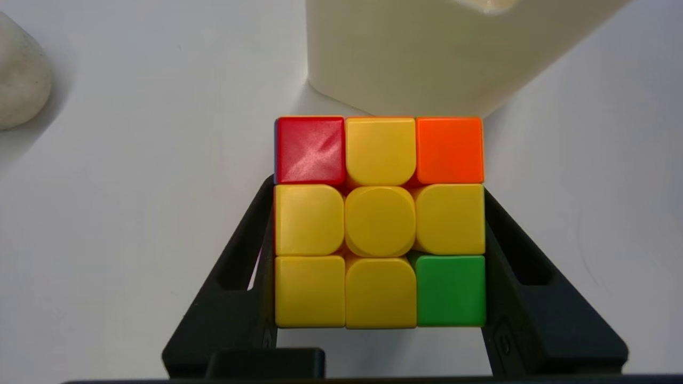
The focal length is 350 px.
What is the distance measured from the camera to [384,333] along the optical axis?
16.5cm

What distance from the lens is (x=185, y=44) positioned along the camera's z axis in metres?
0.192

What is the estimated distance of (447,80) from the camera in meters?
0.138

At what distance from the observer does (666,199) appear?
0.198 m

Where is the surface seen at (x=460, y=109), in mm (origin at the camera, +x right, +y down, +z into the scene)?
(51, -39, 153)

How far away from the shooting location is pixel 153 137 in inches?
6.98

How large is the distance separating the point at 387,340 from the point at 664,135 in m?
0.209

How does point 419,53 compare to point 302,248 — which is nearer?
point 302,248

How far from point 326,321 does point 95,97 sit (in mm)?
176

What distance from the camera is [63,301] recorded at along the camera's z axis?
0.156 metres

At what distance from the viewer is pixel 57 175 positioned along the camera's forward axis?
0.168 metres

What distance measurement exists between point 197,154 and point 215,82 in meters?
0.042

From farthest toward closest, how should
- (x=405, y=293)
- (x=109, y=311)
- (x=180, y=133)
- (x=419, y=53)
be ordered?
(x=180, y=133) > (x=109, y=311) > (x=419, y=53) > (x=405, y=293)

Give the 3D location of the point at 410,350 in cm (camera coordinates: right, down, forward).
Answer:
(3.0, 7.4, 16.4)

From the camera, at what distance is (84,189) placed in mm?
168

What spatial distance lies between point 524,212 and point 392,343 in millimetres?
100

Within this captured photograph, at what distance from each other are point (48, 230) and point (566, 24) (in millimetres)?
224

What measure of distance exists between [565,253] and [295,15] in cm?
20.3

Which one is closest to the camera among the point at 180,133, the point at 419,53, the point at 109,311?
the point at 419,53

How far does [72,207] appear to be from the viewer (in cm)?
16.6

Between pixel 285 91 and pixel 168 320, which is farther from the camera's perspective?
pixel 285 91

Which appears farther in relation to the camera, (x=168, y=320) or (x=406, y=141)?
(x=168, y=320)

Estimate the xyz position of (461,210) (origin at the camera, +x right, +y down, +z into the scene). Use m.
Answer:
(0.033, 0.004, 0.097)
